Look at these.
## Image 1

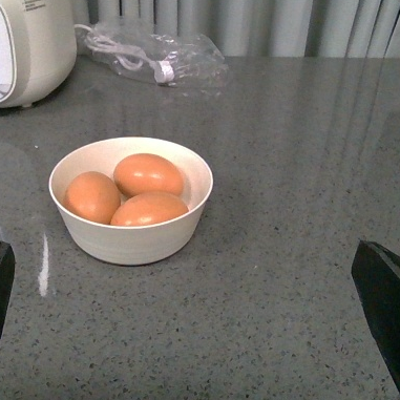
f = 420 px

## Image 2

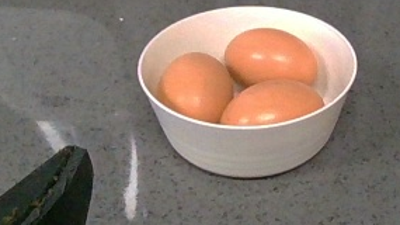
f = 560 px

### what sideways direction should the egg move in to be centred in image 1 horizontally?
Right

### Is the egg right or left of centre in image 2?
Right

